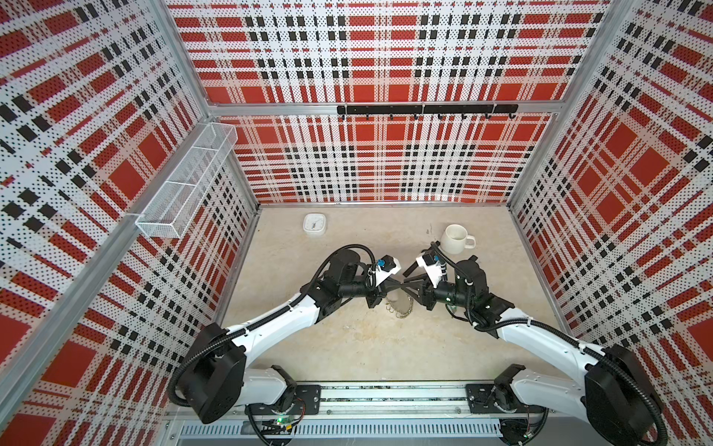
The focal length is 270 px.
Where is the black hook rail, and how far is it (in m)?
(416, 110), 0.922 m
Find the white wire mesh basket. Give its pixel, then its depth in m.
(165, 216), 0.690 m
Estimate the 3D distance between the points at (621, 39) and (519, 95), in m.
0.261
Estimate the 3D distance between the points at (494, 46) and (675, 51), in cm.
39.6
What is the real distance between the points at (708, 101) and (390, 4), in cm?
73.5
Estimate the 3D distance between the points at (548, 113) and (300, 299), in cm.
102.3
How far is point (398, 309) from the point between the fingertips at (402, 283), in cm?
16.8
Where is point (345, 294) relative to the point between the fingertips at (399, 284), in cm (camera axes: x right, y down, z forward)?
-14.4, 0.3, -9.7
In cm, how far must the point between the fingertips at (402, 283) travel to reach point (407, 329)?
19.9
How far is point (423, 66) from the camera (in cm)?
84.0
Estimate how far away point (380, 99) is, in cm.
91.9
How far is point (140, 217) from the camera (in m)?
0.625
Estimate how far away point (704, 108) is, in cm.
55.0
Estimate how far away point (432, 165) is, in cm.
115.9
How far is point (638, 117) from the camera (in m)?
0.684
